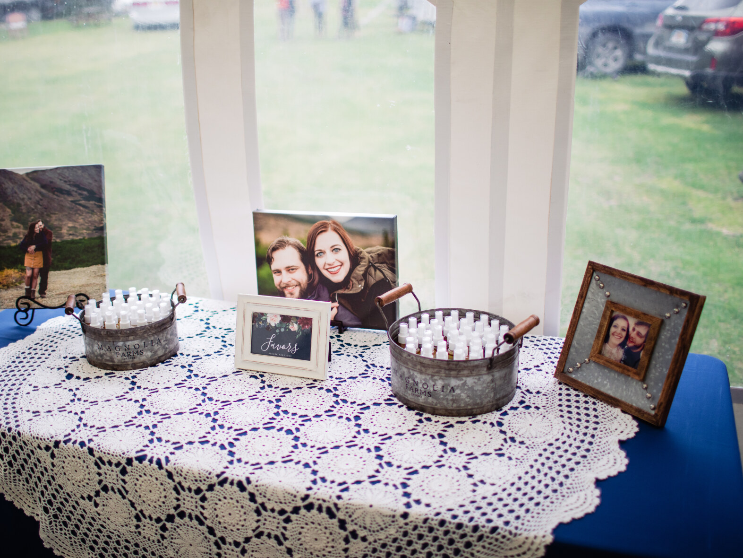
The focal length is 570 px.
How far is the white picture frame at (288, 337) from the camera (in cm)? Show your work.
Edges: (235, 336), (328, 336)
Real size ≈ 23.8 cm
Apparent size = 328 - 235 = 93 px
Depth = focal length × real size / apparent size = 570 × 23.8 / 93 = 145.9 cm
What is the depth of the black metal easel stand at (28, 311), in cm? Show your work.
Edges: (15, 304), (90, 299)
Real size ≈ 23.0 cm
Apparent size = √((90 - 15)² + (304 - 299)²) = 75 px
Depth = focal length × real size / apparent size = 570 × 23.0 / 75 = 174.8 cm
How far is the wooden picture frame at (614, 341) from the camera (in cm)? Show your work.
Edges: (636, 309), (615, 370)
Real size ≈ 14.2 cm
Apparent size = √((636 - 615)² + (370 - 309)²) = 65 px
Depth = focal length × real size / apparent size = 570 × 14.2 / 65 = 124.5 cm
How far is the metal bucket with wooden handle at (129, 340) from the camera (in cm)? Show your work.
Edges: (82, 334), (186, 299)
Real size ≈ 28.5 cm
Apparent size = √((186 - 82)² + (334 - 299)²) = 110 px
Depth = focal length × real size / apparent size = 570 × 28.5 / 110 = 147.7 cm
